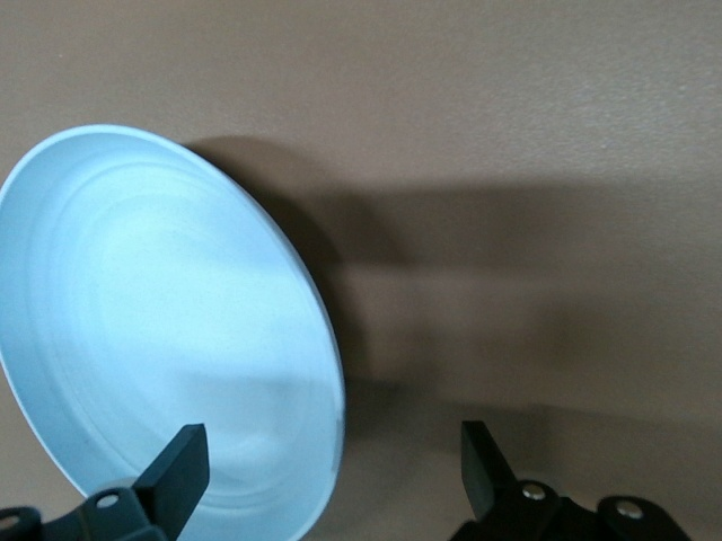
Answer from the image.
Only counting the approach direction, the blue plate at [157, 328] is forward of the fingertip plane by 5.3 cm.
Before approaching the blue plate at [157, 328], the arm must first move 9.0 cm to the left and 2.6 cm up.
